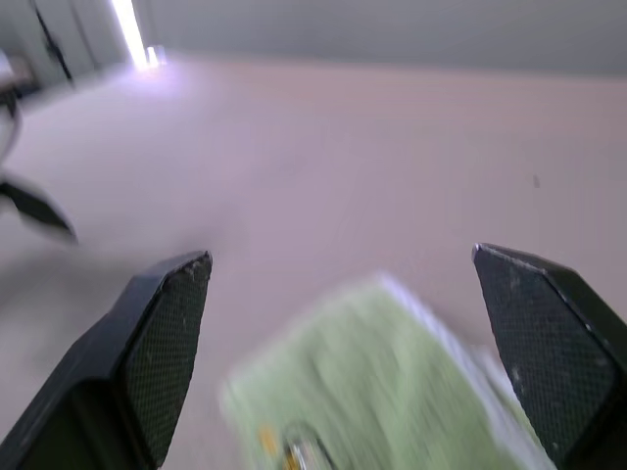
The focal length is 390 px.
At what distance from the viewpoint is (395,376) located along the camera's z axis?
21.4 centimetres

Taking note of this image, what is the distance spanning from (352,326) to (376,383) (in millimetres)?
41

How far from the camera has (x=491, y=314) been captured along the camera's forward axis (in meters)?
0.10

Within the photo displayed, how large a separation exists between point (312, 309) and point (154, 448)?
195 mm

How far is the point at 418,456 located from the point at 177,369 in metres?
0.15

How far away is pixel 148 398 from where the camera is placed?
2.55 inches

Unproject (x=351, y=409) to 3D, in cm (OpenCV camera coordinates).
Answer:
(2.3, 9.3, 20.4)

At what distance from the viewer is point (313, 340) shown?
24.0cm

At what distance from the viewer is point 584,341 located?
0.06 m

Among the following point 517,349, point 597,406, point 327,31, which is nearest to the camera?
point 597,406

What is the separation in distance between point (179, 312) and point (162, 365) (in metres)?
0.01

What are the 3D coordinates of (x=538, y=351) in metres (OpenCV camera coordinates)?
(0.045, 0.023, 0.075)

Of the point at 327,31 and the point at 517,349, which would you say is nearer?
the point at 517,349

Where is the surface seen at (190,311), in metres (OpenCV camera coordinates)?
(-0.027, 0.017, 0.087)

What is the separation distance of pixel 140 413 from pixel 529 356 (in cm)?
7.4

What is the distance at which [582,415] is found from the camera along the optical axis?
6.3 cm

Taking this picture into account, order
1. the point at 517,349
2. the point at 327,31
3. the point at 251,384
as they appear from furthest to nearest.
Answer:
the point at 327,31 → the point at 251,384 → the point at 517,349

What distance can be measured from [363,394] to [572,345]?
0.16m

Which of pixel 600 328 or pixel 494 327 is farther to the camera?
pixel 494 327

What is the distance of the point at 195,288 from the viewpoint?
0.09 m

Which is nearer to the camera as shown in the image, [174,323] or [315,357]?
[174,323]

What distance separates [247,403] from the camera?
8.43 inches

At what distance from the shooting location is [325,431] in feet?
0.65
